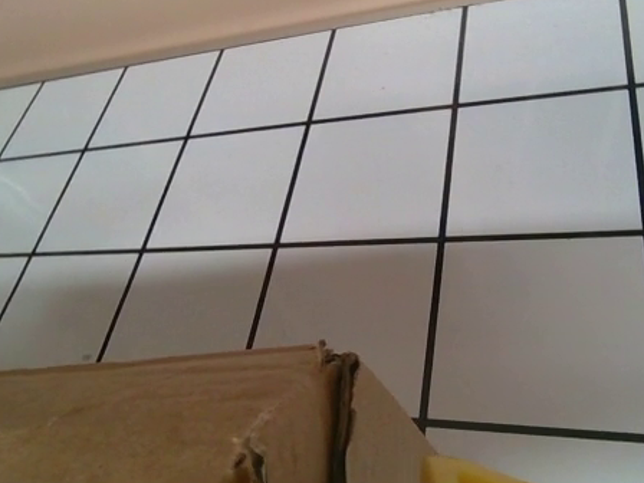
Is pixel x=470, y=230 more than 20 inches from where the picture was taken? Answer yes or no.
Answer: no
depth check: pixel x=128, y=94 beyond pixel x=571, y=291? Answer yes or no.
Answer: yes
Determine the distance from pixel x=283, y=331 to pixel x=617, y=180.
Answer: approx. 7.5 inches
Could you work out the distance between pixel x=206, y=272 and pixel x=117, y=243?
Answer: approx. 3.3 inches
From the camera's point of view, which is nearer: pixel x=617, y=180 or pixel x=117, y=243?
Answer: pixel x=617, y=180
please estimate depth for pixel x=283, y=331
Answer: approx. 12.1 inches
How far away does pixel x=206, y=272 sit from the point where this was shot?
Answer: approx. 13.8 inches
